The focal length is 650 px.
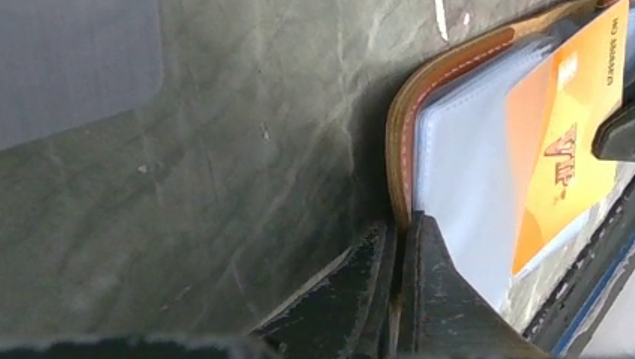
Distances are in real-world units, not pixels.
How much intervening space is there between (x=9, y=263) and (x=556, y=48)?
0.129 m

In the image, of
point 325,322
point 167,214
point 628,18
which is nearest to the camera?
point 325,322

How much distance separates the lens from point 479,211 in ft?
0.547

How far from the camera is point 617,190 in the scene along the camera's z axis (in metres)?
0.319

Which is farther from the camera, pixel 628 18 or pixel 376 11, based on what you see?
pixel 628 18

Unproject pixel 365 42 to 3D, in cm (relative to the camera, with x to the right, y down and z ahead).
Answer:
(0.9, -2.6, 12.3)

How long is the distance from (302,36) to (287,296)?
0.191ft

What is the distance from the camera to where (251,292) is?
0.438 feet

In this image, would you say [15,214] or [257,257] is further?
[257,257]

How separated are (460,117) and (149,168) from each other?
70 millimetres

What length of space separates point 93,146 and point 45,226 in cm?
1.2

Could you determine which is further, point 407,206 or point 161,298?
point 407,206

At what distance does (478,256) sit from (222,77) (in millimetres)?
101

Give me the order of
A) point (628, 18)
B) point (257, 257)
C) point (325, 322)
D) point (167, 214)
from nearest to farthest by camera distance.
point (325, 322) < point (167, 214) < point (257, 257) < point (628, 18)

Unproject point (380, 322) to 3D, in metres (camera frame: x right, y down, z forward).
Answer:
(0.009, 0.019, 0.088)

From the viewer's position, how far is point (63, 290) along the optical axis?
10.2 centimetres

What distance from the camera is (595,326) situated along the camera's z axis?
393mm

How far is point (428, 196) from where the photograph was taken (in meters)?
0.145

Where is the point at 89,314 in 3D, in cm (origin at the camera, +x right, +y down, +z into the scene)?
(-3.4, 2.0, 10.7)

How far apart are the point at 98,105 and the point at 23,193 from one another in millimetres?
26

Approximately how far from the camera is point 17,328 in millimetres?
99

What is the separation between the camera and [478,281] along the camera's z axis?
18.3 cm

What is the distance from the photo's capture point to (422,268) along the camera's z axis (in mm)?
104
